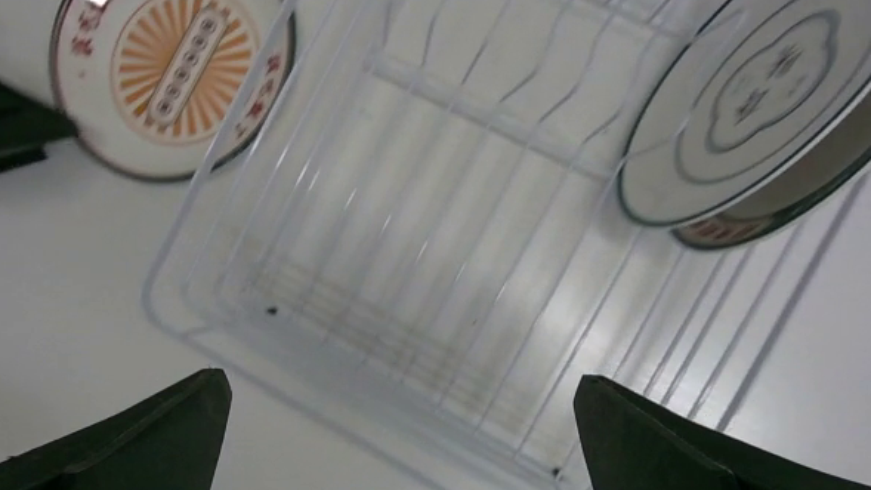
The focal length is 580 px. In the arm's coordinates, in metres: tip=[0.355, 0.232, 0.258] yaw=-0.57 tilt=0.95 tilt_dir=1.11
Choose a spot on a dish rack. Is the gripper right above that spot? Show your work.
Dish rack: pixel (413, 268)
Where the gripper would land: (460, 367)
Error right in the picture ≈ -0.033 m
Error up in the picture ≈ 0.069 m
Picture right, in the arm's axes = (cos(yaw), sin(yaw)) = (cos(-0.57), sin(-0.57)) = (0.842, -0.540)
Picture up, in the arm's axes = (-sin(yaw), cos(yaw)) = (0.540, 0.842)
Move = error right × picture right + error up × picture up = -0.033 × (0.842, -0.540) + 0.069 × (0.540, 0.842) = (0.009, 0.076) m
Target = tip + move = (0.355, 0.232) + (0.009, 0.076) = (0.364, 0.308) m
Distance to move = √(0.009² + 0.076²) = 0.077 m
Lined up (within 0.02 m)? 0.077 ≥ 0.02, so no
